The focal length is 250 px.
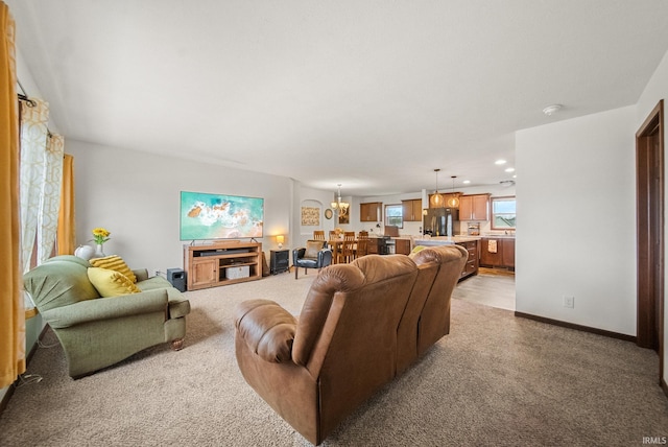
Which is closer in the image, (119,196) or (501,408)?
(501,408)

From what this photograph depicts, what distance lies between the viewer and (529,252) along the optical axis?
300 centimetres

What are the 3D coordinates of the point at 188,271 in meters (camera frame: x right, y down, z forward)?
(-2.48, 0.81, 4.29)

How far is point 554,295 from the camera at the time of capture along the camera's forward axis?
9.32ft

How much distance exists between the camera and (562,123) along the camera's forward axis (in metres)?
2.81

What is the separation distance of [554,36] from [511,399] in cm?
230

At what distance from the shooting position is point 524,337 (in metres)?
2.52

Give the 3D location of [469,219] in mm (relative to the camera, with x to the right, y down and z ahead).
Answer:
(3928, -106, 7324)

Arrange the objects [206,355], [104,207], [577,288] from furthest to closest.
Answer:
1. [104,207]
2. [577,288]
3. [206,355]

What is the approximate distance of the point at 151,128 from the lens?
10.2ft

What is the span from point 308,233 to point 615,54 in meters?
6.87

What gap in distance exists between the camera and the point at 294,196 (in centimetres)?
684

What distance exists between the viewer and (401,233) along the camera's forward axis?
9008 millimetres

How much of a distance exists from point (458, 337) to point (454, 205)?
13.9ft

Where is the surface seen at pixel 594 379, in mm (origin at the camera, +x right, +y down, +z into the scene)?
(1896, 1136, 1835)

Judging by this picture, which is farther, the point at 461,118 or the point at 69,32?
the point at 461,118

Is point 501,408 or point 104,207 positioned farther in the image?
point 104,207

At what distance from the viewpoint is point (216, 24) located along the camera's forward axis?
1.47 m

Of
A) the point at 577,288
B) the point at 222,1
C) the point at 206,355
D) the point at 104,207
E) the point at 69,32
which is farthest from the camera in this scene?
the point at 104,207

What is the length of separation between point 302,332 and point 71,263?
2.45 metres

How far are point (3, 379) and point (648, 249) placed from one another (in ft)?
14.5

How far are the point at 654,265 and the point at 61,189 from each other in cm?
620

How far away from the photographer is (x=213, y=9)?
4.48 feet
